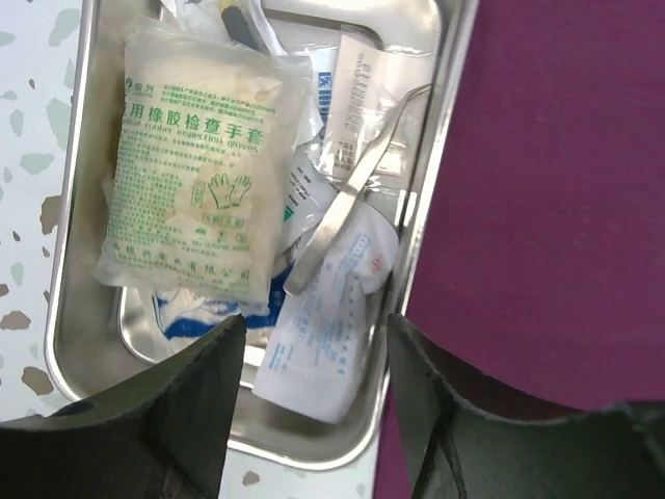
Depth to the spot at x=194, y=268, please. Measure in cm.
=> 17.9 cm
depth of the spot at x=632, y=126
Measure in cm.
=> 19.1 cm
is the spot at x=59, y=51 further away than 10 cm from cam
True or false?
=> True
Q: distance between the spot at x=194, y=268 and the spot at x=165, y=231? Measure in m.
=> 0.021 m
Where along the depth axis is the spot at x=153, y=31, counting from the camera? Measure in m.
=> 0.181 m
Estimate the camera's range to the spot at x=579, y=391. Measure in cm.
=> 20.8 cm
